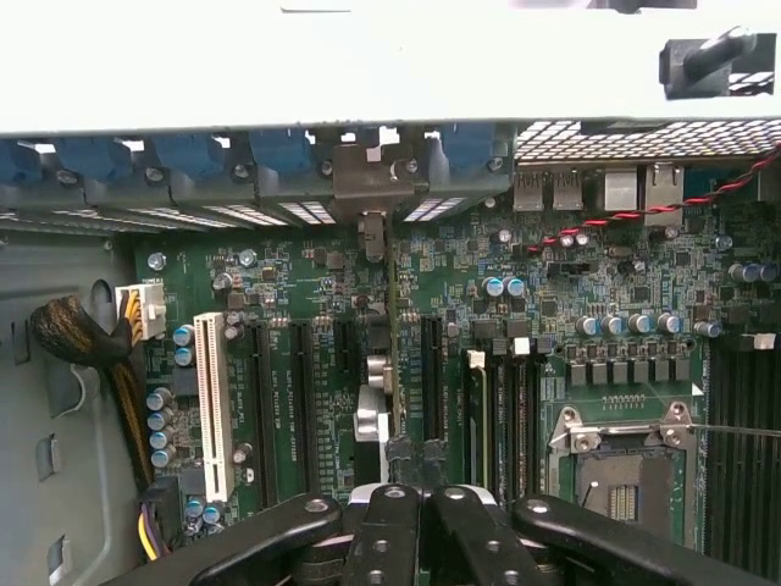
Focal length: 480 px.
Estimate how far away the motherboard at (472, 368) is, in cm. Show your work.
Actual span ≈ 27.6 cm
Opposite edges: (147, 363), (711, 372)
Apparent span = sqrt((711 - 147)^2 + (372 - 363)^2) = 564 px
Depth = focal length * actual span / apparent span = 480 * 27.6 / 564 = 23.5 cm
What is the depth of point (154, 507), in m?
0.207
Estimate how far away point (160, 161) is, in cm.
11.2
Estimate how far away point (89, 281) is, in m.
0.197
